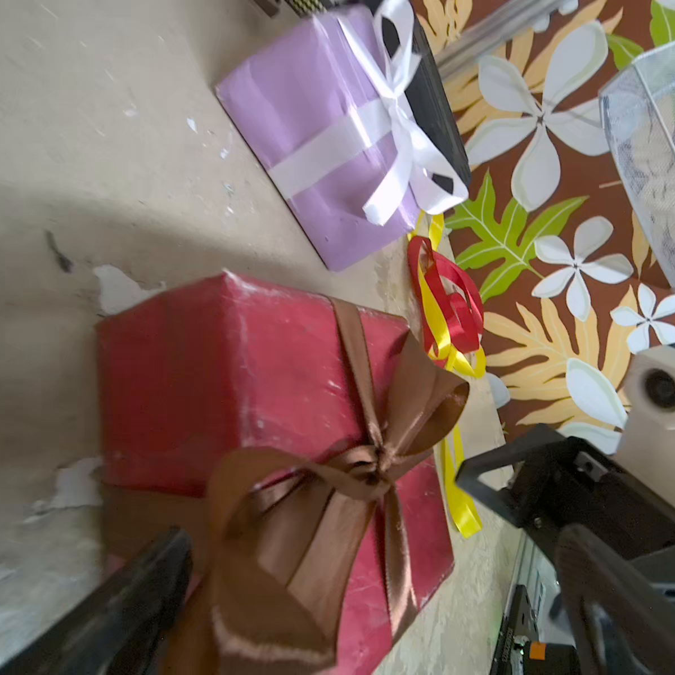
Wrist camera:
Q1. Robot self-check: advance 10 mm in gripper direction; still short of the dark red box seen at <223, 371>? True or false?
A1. True.

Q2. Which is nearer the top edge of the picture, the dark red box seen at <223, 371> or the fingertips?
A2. The dark red box seen at <223, 371>.

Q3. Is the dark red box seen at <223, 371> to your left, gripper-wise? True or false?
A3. True.

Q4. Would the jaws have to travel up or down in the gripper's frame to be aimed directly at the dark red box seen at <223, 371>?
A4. Up.

